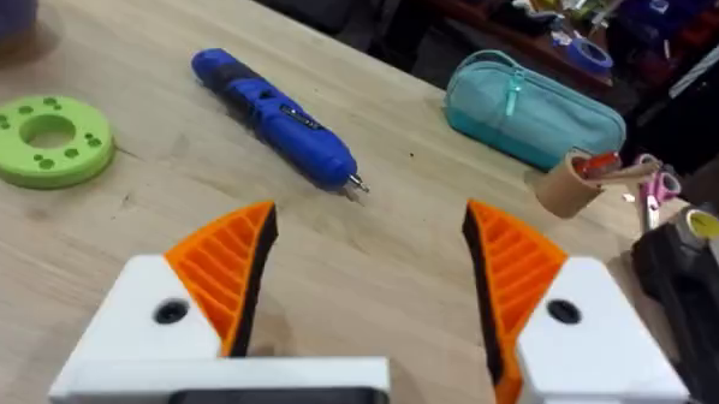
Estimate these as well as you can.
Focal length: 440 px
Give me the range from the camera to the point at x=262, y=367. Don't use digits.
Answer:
Ten centimetres
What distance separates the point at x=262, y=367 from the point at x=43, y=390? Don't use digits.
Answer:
Twelve centimetres
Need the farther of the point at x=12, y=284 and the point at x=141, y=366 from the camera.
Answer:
The point at x=12, y=284
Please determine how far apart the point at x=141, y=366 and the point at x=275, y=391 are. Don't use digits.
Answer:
Three centimetres
